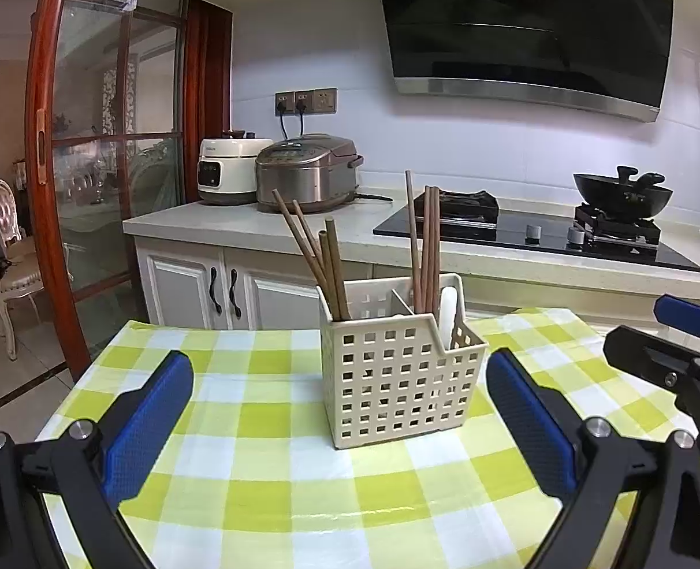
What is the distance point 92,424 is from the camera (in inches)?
2.65

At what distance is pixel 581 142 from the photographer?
93.1cm

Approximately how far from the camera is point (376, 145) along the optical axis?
1.178m

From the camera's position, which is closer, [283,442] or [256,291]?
[283,442]

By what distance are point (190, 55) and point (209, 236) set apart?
36.00 inches

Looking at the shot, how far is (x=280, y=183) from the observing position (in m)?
0.924

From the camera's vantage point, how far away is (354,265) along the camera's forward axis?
71.8 cm

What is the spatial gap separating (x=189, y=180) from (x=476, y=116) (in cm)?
113.3

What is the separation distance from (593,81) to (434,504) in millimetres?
1123

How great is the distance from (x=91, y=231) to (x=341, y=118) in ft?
3.173

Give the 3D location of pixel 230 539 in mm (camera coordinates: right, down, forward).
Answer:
(-91, 205, 218)

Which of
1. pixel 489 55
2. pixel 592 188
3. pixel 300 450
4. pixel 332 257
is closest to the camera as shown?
pixel 332 257

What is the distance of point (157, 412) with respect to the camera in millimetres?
88

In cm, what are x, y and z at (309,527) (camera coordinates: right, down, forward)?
(-3.0, 19.7, 23.9)

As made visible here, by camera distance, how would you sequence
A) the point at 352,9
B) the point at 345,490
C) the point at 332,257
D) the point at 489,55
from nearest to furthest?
the point at 332,257, the point at 345,490, the point at 489,55, the point at 352,9

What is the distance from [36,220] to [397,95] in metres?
1.233

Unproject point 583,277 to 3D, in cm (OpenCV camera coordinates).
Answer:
(42.7, -0.4, 55.3)

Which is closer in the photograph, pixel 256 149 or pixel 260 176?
pixel 260 176

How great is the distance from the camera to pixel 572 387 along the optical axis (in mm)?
390

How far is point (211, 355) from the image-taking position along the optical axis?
0.467 meters

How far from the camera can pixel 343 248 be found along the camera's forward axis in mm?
698

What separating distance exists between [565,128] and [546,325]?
30.97 inches

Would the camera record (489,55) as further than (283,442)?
Yes
